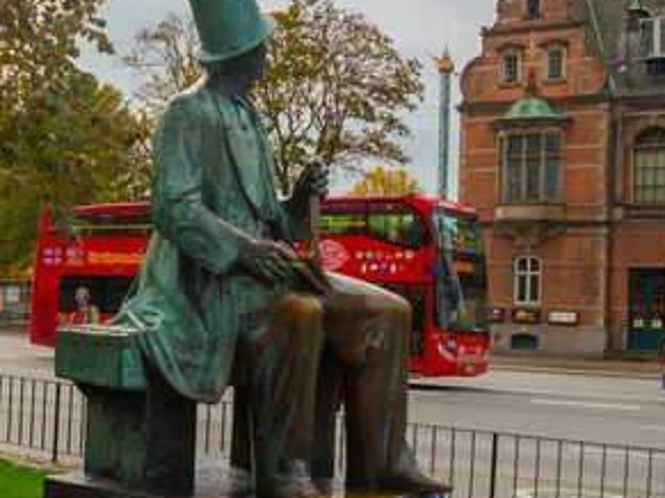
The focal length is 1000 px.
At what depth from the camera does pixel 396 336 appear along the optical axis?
5.47 m

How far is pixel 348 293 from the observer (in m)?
5.27

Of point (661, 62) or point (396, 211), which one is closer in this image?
point (396, 211)

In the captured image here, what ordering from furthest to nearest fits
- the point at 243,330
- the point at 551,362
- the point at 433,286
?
the point at 551,362 → the point at 433,286 → the point at 243,330

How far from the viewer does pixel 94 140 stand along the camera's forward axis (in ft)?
31.8

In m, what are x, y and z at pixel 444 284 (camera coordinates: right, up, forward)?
(2.35, -0.74, 20.94)

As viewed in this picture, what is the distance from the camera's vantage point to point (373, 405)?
5414 millimetres

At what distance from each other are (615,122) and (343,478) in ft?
113

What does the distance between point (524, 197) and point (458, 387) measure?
17686 millimetres

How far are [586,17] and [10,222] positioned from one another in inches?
1121

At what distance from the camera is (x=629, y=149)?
123 feet

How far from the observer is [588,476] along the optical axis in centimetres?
1101

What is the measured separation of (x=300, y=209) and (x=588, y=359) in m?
32.2

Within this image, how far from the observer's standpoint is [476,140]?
4026 centimetres

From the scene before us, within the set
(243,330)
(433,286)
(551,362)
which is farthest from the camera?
(551,362)

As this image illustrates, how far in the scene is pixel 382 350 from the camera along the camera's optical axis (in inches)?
212

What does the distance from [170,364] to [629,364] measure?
31182mm

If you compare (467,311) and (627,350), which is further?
(627,350)

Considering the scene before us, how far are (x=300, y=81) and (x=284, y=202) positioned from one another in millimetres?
27048

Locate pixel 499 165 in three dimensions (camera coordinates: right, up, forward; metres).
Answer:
(6.53, 3.26, 39.01)

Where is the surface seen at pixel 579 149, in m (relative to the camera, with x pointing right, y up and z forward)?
(9.44, 3.80, 38.07)

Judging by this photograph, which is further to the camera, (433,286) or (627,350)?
(627,350)

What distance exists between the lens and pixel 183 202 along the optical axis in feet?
16.7
